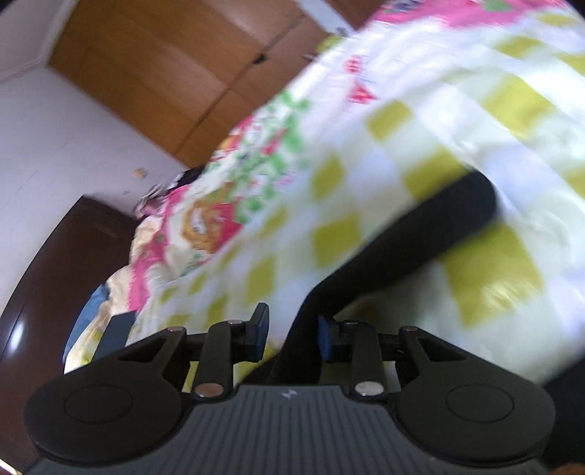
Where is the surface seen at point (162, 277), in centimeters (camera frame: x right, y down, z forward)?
(-35.1, 9.0, 70.3)

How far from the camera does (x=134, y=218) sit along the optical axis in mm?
1463

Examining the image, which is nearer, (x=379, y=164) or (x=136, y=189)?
(x=379, y=164)

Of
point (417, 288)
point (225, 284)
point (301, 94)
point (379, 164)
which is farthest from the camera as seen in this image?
point (301, 94)

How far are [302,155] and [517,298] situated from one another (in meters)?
0.396

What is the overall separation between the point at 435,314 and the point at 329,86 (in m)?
0.537

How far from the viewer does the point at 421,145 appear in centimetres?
23.4

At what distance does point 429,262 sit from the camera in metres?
0.154

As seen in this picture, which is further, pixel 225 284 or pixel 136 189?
pixel 136 189

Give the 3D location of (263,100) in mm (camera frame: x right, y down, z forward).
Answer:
(-196, -1110, 1876)

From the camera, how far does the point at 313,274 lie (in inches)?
10.41

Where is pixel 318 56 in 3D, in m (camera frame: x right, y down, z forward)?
(0.203, -1.303, 1.539)

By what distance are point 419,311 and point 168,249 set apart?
0.963m

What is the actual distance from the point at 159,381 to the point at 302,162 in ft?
1.372

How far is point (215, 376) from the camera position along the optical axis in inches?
2.43

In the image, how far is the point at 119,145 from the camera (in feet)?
5.912

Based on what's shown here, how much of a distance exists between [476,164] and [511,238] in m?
0.078

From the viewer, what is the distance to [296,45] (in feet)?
5.189

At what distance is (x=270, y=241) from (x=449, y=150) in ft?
0.804

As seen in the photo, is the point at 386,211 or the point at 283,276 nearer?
the point at 386,211

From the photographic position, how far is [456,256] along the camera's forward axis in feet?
0.500

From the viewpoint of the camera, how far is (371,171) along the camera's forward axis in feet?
0.907

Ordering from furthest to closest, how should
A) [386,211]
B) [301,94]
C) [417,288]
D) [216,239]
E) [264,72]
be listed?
[264,72]
[301,94]
[216,239]
[386,211]
[417,288]
